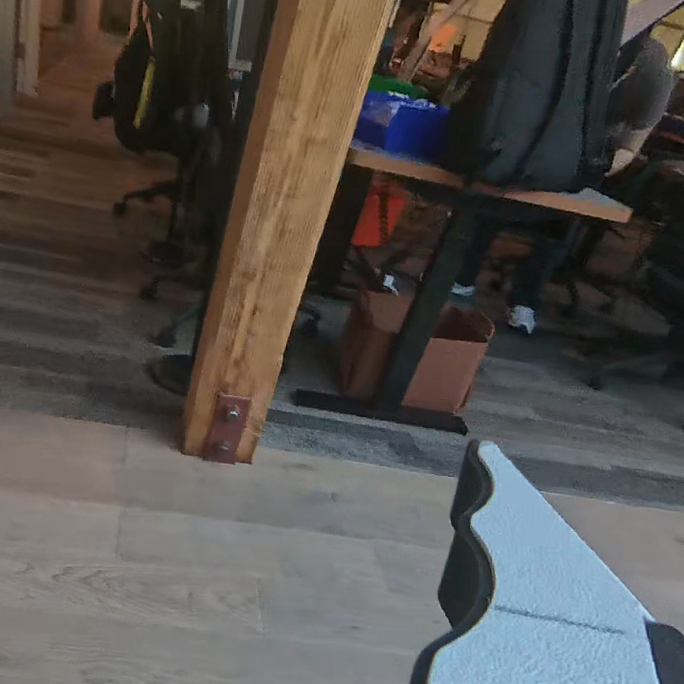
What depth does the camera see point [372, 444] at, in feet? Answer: 6.7 ft
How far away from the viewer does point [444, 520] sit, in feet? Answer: 5.8 ft
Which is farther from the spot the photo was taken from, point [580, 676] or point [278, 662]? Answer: point [278, 662]
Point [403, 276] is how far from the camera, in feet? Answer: 10.7 ft
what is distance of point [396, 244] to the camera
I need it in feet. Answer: 12.4 ft
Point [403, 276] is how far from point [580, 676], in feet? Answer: 10.6 ft
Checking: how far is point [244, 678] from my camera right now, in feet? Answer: 3.6 ft
